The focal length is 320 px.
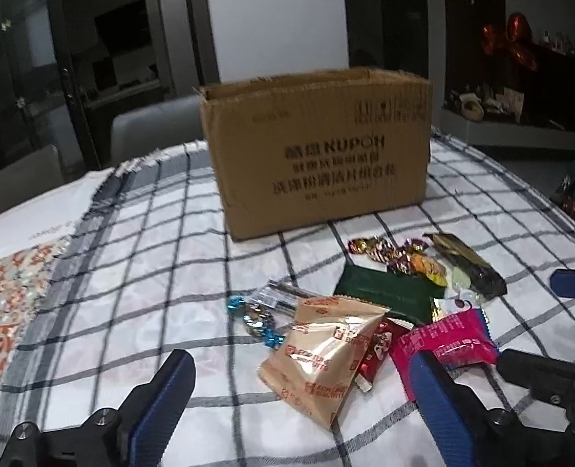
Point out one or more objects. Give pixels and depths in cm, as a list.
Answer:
- checked tablecloth [183,248]: 33.9 cm
- pink packet [451,343]: 16.7 cm
- open cardboard box [318,151]: 29.3 cm
- small red packet [377,351]: 18.9 cm

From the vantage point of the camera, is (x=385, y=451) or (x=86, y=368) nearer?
(x=385, y=451)

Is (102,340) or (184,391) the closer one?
(184,391)

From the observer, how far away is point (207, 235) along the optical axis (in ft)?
1.16

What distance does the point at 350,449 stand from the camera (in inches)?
5.94

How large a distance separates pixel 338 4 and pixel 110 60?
3035 mm

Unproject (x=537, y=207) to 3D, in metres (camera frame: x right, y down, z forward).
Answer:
(0.348, -0.048, 0.338)

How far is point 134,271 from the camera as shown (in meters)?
0.32

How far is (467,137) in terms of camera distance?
197.8 centimetres

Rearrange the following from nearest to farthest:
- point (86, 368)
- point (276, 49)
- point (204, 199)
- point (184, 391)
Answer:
point (184, 391) < point (86, 368) < point (204, 199) < point (276, 49)

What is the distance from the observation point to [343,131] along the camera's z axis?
0.939ft

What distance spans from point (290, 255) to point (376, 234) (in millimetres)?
94

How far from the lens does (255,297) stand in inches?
10.12

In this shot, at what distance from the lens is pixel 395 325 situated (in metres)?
0.21

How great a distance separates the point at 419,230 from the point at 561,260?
17.8 cm

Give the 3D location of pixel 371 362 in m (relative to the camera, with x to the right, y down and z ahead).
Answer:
(0.054, 0.083, 0.185)

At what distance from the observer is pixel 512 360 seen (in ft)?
0.34

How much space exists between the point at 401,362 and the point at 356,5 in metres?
3.83
